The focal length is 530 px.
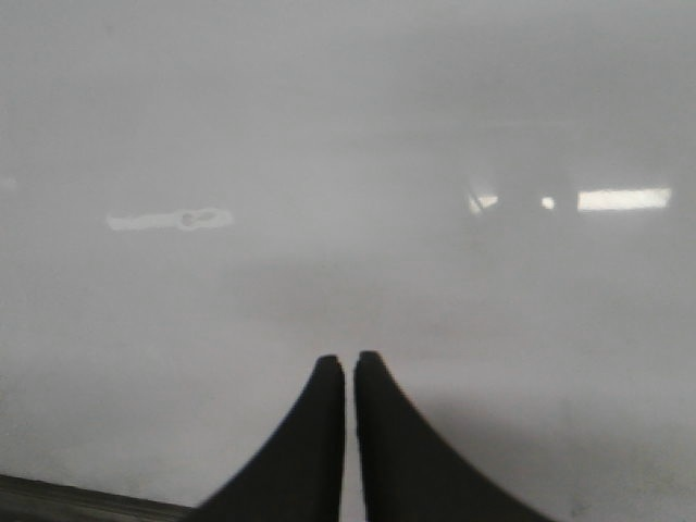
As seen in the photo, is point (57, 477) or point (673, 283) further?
point (57, 477)

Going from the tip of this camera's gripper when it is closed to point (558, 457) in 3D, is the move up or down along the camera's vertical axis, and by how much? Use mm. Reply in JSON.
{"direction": "down", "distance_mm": 46}

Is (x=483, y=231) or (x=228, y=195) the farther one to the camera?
(x=228, y=195)

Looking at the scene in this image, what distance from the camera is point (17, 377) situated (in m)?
0.273

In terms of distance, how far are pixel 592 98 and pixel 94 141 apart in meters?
0.200

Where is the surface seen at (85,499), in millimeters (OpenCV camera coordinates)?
(-132, 124, 266)

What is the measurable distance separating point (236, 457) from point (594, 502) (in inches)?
5.80

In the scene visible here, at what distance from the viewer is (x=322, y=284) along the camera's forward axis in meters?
0.212

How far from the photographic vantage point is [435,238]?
0.196 metres

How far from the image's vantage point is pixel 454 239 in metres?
0.194

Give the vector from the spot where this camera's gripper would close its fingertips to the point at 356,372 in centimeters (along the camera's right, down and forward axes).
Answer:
(0.0, -0.7, -1.0)

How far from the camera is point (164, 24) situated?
0.215m

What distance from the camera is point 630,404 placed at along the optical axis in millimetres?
188

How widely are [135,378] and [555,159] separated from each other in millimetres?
204

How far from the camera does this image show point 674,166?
16.9 centimetres

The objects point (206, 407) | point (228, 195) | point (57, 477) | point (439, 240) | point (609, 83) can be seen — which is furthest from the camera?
point (57, 477)

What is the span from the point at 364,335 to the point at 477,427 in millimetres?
56

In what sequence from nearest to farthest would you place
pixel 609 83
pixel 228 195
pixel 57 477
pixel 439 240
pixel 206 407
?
1. pixel 609 83
2. pixel 439 240
3. pixel 228 195
4. pixel 206 407
5. pixel 57 477

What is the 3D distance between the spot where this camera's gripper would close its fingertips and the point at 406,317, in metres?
0.090

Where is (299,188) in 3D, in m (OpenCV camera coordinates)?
(-0.021, -0.024, 0.208)

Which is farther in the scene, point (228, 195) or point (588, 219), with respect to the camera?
point (228, 195)

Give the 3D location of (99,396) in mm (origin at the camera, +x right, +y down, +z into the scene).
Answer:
(-122, 71, 259)

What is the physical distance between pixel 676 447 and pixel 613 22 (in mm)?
144

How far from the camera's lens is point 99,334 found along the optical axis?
250 millimetres

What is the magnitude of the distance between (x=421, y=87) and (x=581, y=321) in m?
0.099

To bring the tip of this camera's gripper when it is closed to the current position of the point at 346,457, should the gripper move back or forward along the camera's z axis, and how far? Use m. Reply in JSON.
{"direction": "back", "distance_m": 0.029}

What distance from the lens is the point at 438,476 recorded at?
70 mm
